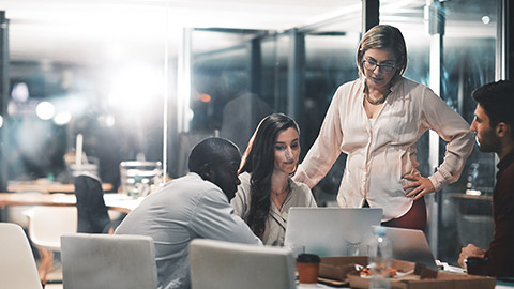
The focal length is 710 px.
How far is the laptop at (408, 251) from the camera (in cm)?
305.5
